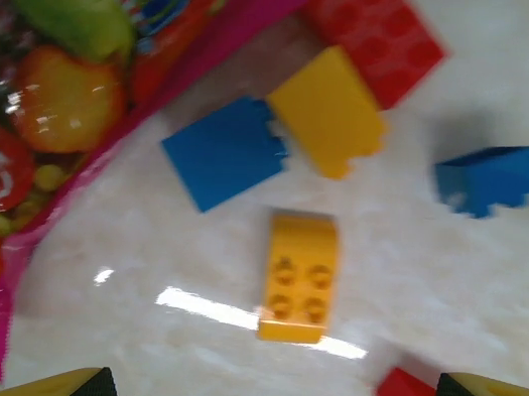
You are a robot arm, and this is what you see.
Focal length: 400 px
Input: is the snack bag located at (58,78) close enough for the fingertips if they can only reach 20cm?
Output: yes
Input: If the blue lego located at (229,151) stays put, must the gripper move to the right to align with it?
Output: no
Input: If the robot picked up the blue lego located at (229,151), which way would it have to carry it in the image to reach the snack bag located at (58,78), down or up?
Output: up
